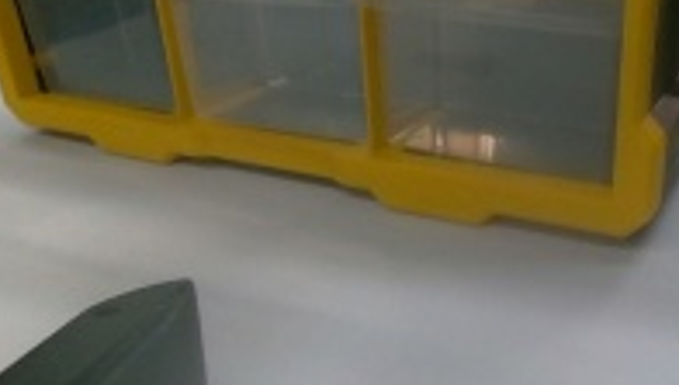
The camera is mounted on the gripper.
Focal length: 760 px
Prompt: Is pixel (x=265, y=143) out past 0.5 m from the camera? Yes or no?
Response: no

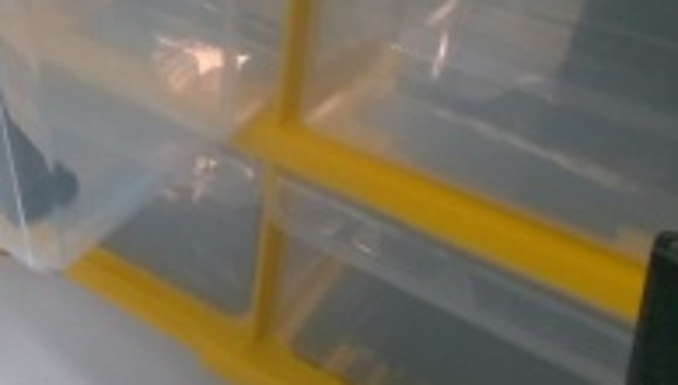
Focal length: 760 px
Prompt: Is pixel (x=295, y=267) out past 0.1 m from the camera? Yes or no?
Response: yes

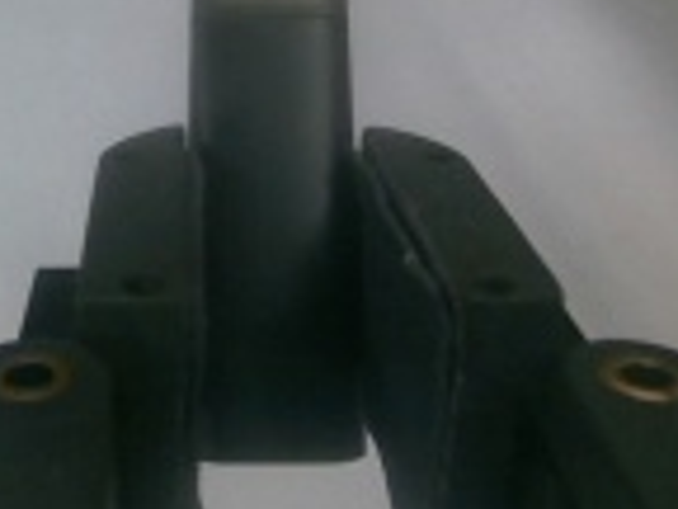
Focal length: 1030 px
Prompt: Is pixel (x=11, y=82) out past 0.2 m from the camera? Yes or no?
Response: yes

